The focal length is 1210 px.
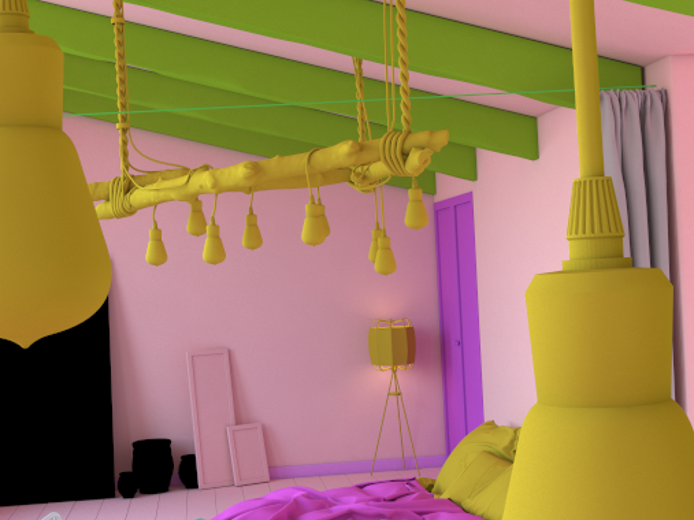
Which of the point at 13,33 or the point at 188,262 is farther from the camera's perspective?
the point at 188,262

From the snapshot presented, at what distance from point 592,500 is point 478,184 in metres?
9.60

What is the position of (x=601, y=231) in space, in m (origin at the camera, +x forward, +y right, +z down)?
(0.48, 0.10, -0.01)

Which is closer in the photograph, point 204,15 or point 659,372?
point 659,372

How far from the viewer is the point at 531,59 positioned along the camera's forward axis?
6132 mm

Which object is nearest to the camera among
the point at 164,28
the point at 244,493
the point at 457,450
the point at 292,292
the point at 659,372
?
the point at 659,372

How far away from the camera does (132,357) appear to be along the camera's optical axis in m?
11.5

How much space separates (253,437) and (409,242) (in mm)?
2399

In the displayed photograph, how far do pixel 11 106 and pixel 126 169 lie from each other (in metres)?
5.27

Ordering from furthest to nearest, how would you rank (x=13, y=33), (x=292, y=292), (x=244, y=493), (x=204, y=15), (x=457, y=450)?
(x=292, y=292) → (x=244, y=493) → (x=457, y=450) → (x=204, y=15) → (x=13, y=33)

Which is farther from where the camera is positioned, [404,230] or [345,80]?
[404,230]

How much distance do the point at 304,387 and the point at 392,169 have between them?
6.87 m

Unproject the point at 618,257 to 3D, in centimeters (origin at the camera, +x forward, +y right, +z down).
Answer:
(48, 11, 0)

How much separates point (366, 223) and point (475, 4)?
241 inches

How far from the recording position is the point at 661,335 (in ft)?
1.55

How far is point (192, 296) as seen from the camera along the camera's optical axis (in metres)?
11.6

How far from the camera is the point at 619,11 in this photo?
534 centimetres

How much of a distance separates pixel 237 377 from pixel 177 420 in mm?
701

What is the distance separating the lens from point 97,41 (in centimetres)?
785

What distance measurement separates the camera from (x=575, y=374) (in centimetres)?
47

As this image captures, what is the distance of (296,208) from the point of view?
1169 cm

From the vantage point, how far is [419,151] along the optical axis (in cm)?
482

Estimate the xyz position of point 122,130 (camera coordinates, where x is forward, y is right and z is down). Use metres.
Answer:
(5.85, -1.08, -0.62)
